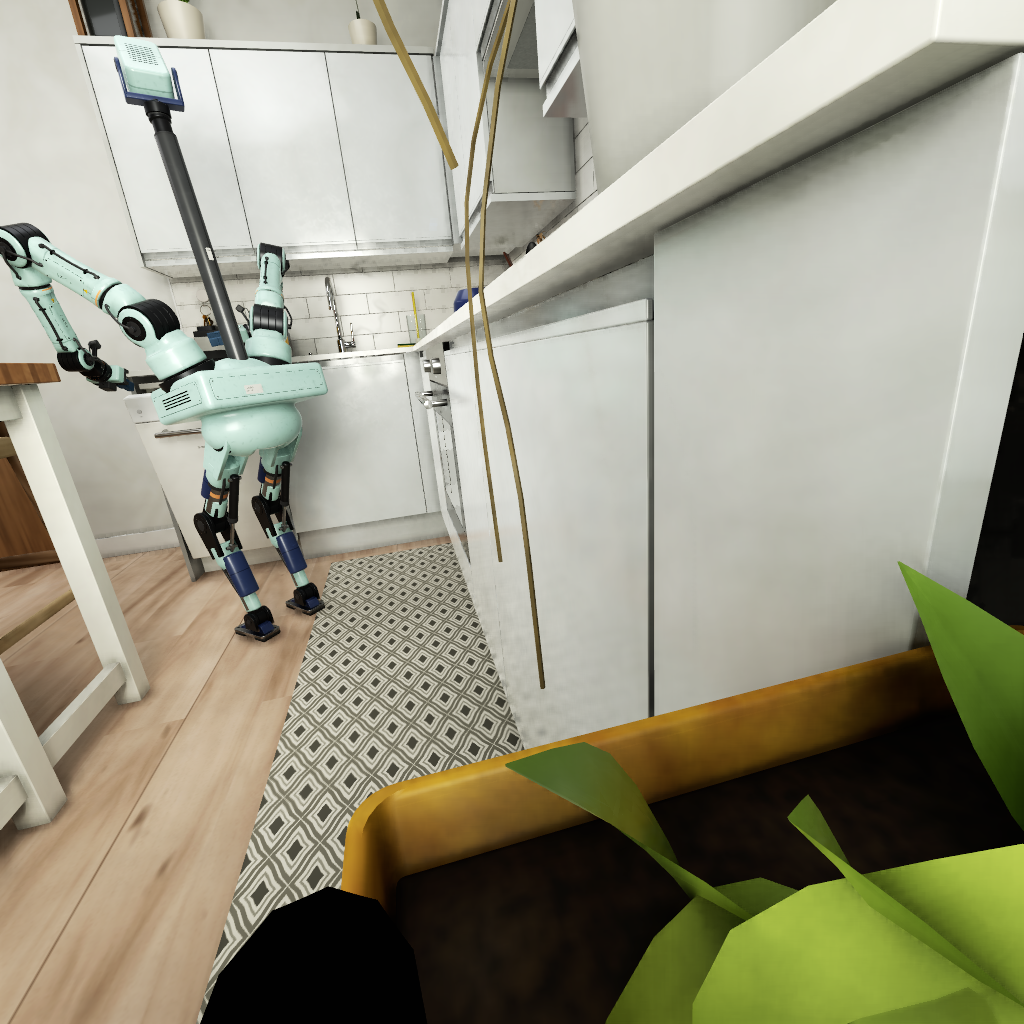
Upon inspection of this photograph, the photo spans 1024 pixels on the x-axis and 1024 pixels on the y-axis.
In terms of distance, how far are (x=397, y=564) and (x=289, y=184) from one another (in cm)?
170.7

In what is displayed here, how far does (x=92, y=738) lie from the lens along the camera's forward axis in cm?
126.0

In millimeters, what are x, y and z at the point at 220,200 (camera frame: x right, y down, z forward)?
(-1234, -1319, 2076)

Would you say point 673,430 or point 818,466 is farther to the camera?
point 673,430

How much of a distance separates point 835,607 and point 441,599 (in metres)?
1.712

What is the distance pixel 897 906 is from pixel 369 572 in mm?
2173

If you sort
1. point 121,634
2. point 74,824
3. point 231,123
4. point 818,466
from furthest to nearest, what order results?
point 231,123
point 121,634
point 74,824
point 818,466

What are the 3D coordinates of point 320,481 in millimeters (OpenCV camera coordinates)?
(-861, -137, 2206)

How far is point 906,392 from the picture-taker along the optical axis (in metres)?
0.132

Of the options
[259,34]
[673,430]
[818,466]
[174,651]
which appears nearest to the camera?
[818,466]

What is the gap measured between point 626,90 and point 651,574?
26.2 centimetres

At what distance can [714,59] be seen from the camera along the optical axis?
22.8cm

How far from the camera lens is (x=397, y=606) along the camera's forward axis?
179.1 centimetres

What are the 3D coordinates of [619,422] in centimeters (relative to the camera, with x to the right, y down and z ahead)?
(6.6, -5.5, 30.1)

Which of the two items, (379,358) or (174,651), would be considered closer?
(174,651)

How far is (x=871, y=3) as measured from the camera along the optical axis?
0.342 ft

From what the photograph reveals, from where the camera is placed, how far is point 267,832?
95.0 centimetres

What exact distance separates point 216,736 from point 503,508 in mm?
1047

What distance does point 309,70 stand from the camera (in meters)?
2.025

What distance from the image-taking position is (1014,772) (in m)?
0.095

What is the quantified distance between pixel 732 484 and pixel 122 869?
4.158 feet

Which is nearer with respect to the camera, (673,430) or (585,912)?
(585,912)

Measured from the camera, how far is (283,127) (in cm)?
205.7
